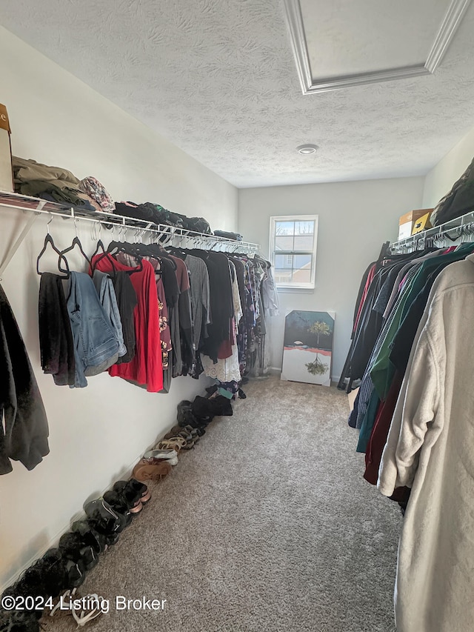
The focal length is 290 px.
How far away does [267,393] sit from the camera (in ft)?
11.4

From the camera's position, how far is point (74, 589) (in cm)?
138

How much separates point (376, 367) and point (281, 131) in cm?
187

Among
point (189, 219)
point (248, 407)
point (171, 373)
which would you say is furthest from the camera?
point (248, 407)

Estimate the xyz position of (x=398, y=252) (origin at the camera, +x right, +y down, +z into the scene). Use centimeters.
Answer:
(171, -67, 311)

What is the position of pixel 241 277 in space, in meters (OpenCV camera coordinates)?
(0.04, -0.34, 2.58)

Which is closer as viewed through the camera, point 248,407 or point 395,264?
point 395,264

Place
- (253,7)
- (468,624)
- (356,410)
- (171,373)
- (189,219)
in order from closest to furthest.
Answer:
(468,624) → (253,7) → (356,410) → (171,373) → (189,219)

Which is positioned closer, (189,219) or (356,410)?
(356,410)

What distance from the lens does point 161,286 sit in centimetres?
171

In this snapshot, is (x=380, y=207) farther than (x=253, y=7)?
Yes

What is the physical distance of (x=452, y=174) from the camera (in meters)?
2.38

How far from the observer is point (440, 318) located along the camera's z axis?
2.77 ft

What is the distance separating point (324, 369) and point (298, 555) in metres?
2.36

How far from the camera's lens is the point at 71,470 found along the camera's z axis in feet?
5.43

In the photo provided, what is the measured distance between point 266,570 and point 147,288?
5.16 feet

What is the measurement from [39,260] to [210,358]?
1.30 metres

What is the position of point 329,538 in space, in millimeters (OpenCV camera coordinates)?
(525, 1256, 1660)

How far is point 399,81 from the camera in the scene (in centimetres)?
152

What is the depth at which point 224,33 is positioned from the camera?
4.00 feet

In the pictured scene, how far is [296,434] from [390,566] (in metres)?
1.20

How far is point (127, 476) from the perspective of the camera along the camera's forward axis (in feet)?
6.91

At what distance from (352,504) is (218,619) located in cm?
103
